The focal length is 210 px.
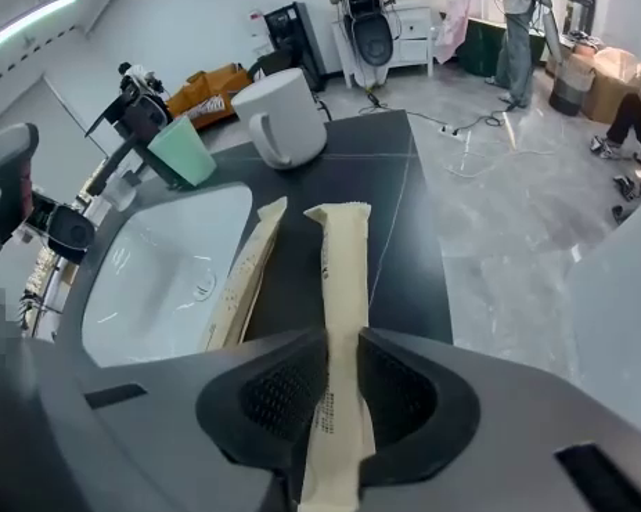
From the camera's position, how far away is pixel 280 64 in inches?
61.21

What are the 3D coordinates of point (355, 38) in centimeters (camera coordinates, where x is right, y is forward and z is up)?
(23.0, 116.4, 178.7)

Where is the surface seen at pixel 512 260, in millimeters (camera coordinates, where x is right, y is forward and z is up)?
(840, 705, -50)

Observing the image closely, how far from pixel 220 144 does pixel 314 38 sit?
5.545 ft

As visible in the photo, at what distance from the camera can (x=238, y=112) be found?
0.174 meters

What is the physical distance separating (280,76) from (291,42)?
246.8 centimetres

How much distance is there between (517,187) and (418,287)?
1.255 meters

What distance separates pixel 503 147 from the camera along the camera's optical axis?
3.010 ft

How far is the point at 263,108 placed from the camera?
16.1 cm

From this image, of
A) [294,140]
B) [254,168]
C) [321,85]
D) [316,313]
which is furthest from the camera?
[321,85]

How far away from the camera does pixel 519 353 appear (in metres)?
0.575

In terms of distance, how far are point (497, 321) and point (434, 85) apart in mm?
2114

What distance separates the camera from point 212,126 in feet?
8.470

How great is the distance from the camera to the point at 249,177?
25.8 cm

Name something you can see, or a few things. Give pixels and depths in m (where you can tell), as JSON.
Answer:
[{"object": "black worktop", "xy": [402, 229], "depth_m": 0.151}, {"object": "white mug", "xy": [283, 118], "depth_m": 0.173}, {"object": "basin", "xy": [166, 271]}, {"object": "wrapped toothbrush", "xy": [335, 310]}]

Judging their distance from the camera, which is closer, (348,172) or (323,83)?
(348,172)

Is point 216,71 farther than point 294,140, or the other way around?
point 216,71

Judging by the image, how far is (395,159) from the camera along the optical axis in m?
0.186
